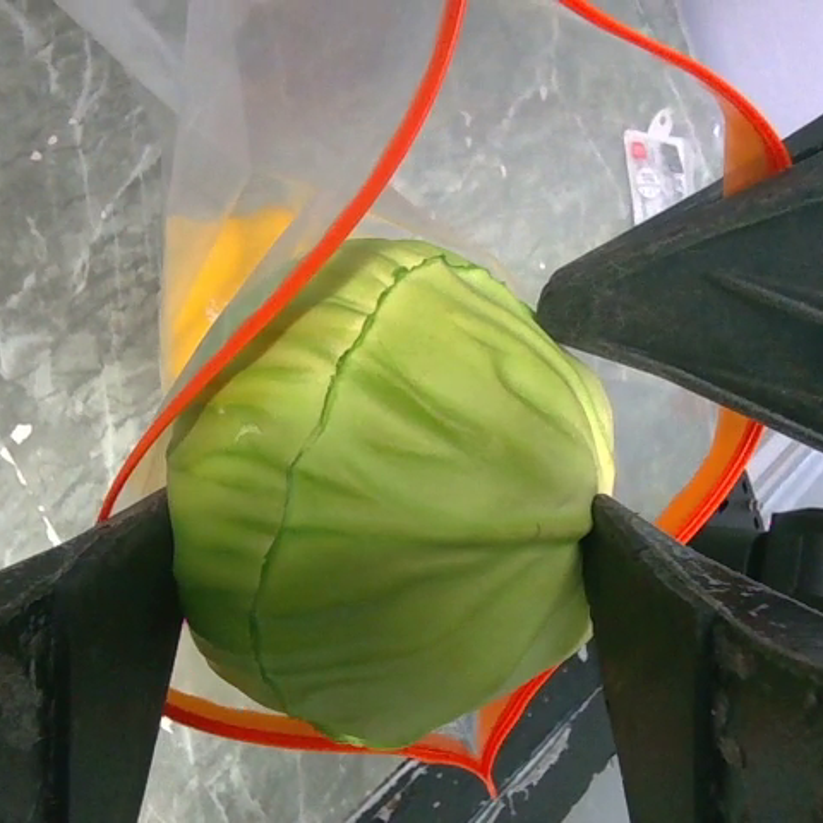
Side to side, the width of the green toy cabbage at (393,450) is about 7 cm.
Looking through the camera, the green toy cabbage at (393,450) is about 11 cm away.
